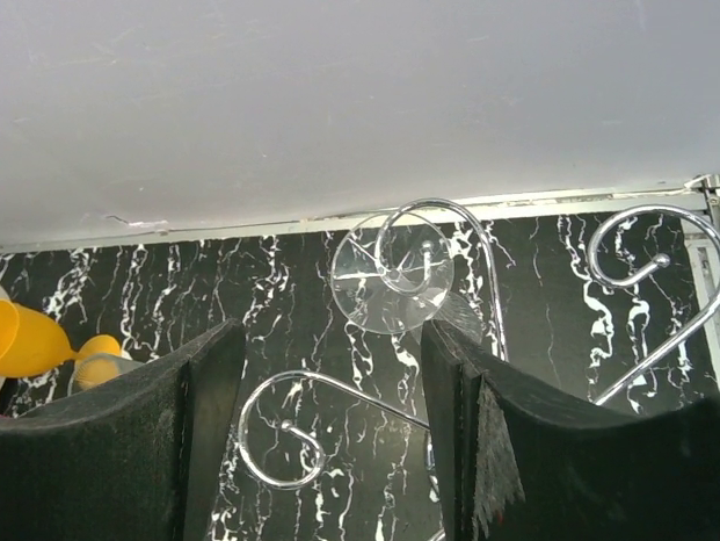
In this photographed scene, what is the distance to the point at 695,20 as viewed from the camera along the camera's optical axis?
359 millimetres

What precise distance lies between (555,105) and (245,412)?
0.47 m

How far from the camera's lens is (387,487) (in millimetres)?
494

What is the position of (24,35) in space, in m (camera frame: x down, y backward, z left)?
(-0.203, -0.390, 0.289)

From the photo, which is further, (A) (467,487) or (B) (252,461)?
(B) (252,461)

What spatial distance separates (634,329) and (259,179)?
0.47m

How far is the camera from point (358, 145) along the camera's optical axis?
1.695ft

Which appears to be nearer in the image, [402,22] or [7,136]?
[402,22]

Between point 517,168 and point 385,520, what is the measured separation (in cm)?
42.6

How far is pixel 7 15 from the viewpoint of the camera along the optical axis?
0.37 metres

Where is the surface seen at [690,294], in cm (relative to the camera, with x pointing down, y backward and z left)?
(2.6, -49.3, -36.0)

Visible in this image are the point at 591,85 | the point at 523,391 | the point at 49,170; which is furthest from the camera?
the point at 49,170

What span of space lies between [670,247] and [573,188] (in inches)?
5.08

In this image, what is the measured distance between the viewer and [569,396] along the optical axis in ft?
0.28

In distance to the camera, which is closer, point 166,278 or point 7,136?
point 7,136

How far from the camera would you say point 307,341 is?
0.57 m

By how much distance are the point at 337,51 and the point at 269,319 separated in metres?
0.34

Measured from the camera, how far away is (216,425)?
11.3cm

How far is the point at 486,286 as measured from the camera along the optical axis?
54.8cm

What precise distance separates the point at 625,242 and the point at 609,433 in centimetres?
56.2

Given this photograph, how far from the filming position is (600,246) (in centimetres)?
53.3

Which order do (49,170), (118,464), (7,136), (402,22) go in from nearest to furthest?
(118,464) → (402,22) → (7,136) → (49,170)

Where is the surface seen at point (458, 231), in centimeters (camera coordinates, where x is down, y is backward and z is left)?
(-4.9, -58.1, -12.5)
